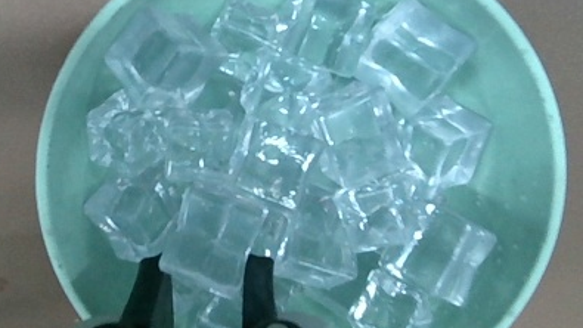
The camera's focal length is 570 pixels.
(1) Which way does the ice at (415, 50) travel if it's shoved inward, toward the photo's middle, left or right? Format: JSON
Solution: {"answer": "left"}
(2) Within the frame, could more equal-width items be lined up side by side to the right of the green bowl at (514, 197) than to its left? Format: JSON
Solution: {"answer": "no"}
